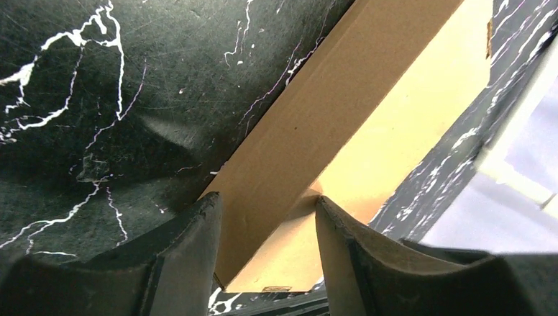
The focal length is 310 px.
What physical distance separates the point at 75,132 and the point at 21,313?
93mm

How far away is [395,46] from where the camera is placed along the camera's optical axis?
0.449 feet

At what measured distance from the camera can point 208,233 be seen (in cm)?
12.1

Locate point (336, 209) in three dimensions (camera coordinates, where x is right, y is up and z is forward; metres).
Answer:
(0.023, -0.020, 0.122)

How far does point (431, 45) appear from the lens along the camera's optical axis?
0.432 feet

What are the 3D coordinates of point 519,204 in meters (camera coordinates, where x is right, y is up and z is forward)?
(0.455, -0.089, 0.590)

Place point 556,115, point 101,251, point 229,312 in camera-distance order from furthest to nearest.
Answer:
point 556,115 → point 229,312 → point 101,251

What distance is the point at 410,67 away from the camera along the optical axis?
5.17 inches

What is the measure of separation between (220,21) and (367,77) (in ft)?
0.218

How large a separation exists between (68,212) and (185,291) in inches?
2.89

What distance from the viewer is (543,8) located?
33.6 cm

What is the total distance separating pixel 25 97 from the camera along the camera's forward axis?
0.318 feet

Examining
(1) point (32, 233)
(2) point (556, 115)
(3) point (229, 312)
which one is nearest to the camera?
(1) point (32, 233)

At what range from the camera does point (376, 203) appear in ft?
0.640

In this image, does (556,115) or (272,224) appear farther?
(556,115)

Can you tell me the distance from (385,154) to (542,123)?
0.625m

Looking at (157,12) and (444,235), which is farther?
(444,235)

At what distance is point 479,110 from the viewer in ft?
1.316

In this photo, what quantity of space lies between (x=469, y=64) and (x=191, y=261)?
0.542ft

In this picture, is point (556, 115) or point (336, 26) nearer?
point (336, 26)

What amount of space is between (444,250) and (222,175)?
7.64 inches

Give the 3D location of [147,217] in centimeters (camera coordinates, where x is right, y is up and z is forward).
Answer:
(-6.7, -3.0, 15.6)

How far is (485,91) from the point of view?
37.0cm
